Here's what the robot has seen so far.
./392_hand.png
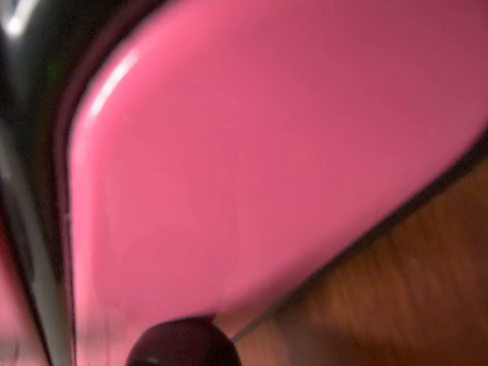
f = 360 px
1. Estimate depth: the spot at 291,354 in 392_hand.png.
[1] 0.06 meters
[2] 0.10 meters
2
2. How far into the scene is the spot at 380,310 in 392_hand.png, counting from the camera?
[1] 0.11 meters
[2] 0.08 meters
2
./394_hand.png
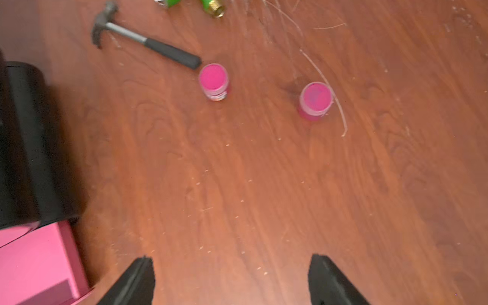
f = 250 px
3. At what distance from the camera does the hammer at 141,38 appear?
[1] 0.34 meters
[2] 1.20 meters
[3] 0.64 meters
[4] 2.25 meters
1
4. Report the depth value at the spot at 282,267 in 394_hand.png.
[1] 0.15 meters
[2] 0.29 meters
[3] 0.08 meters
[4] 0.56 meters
2
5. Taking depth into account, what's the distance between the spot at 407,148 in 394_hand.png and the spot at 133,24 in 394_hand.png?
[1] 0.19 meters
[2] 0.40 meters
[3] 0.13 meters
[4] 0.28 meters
2
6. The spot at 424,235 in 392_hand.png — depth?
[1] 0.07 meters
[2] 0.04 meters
1
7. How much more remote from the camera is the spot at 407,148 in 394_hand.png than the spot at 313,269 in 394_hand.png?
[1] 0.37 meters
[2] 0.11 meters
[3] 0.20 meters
3
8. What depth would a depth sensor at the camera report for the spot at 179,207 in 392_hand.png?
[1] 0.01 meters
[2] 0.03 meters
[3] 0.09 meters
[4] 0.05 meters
4
